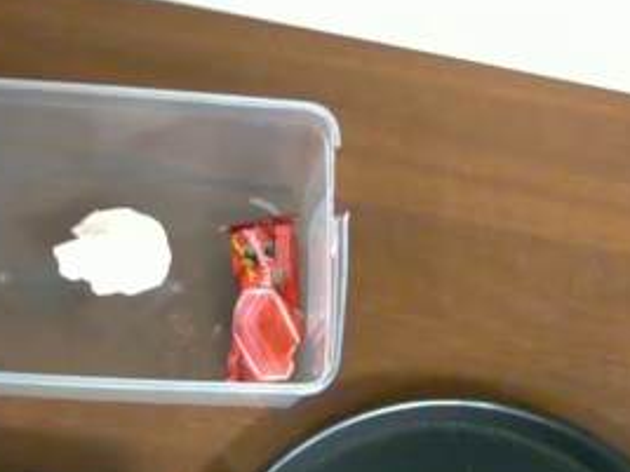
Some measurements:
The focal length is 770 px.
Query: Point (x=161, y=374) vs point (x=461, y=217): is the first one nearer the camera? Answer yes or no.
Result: yes
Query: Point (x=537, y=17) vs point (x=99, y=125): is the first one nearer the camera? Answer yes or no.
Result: no
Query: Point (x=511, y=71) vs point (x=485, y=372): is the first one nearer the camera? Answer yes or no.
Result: no
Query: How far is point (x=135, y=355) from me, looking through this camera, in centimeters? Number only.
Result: 50.0
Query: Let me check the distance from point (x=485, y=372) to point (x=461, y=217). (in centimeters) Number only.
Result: 11.9
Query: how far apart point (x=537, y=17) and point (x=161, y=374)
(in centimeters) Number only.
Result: 38.3
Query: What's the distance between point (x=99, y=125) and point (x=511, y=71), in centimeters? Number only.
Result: 34.1
